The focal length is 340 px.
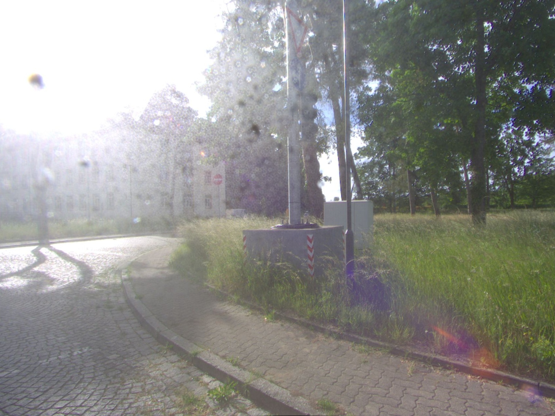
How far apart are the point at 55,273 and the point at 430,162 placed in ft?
49.1

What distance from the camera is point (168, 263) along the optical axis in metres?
10.1

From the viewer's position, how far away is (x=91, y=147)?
4732 centimetres

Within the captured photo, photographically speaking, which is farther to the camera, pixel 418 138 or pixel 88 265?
pixel 418 138

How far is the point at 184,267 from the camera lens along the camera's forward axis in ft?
28.1

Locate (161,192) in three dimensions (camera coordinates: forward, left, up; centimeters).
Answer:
(4549, 1518, 187)

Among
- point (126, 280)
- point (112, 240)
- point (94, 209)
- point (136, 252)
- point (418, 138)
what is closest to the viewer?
point (126, 280)

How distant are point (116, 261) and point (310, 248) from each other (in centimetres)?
882

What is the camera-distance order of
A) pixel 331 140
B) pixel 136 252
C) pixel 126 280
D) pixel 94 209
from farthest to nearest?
pixel 94 209
pixel 136 252
pixel 331 140
pixel 126 280

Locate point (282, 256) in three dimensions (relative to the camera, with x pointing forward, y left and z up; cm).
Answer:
(569, -9, -78)

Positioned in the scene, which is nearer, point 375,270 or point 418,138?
point 375,270

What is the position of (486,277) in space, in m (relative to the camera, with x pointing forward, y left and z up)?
(4.18, -2.65, -0.85)

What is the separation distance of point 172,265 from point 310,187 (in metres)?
5.62

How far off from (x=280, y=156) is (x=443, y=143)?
28.4 ft

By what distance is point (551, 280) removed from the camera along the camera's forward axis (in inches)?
147

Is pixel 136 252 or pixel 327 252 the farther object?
pixel 136 252

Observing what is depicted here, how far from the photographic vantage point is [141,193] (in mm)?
42896

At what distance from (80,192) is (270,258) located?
50781mm

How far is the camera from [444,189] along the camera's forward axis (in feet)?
59.3

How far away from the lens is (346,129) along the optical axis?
14.6 feet

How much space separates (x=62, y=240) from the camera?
2037cm

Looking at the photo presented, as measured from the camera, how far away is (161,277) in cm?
811

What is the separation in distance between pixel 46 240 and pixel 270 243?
62.4 ft
